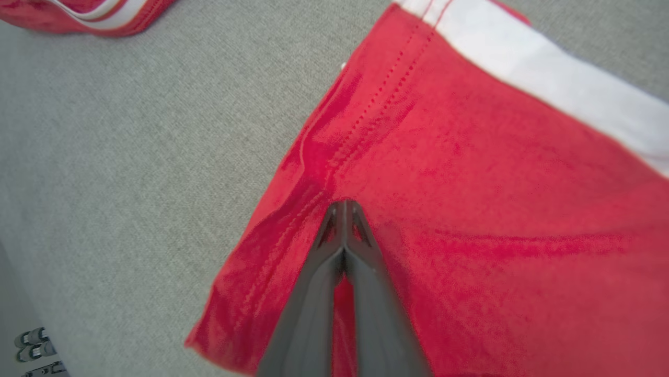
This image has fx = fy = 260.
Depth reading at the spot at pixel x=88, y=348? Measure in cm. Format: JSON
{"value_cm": 14.4}
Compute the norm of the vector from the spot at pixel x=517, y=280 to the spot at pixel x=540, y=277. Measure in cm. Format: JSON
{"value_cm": 1.0}
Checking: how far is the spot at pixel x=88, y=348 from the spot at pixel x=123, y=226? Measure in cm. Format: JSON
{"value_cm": 7.6}
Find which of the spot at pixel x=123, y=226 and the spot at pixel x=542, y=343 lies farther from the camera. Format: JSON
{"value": "spot at pixel x=123, y=226"}
